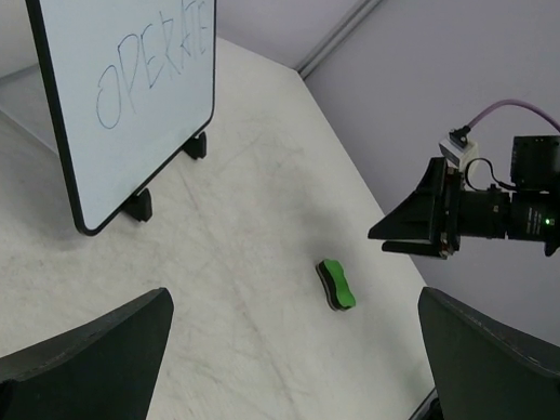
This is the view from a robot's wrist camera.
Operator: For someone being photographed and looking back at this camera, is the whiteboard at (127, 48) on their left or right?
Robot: right
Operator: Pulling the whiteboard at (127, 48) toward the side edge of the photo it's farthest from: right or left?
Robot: right
